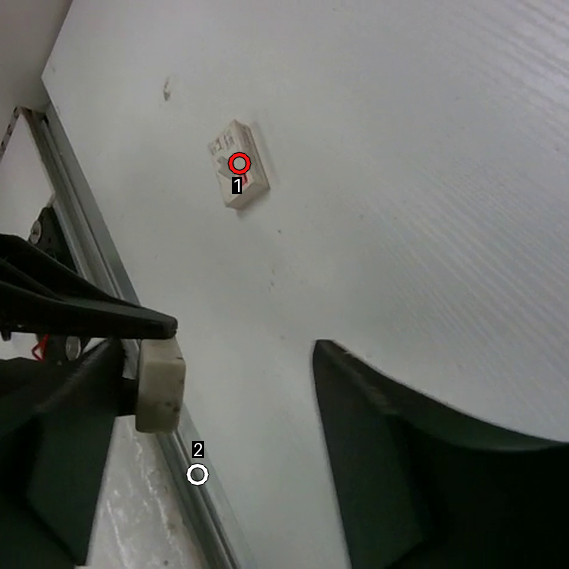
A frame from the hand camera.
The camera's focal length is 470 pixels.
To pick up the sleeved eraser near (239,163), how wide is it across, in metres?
0.032 m.

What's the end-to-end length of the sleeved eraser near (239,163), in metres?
0.055 m.

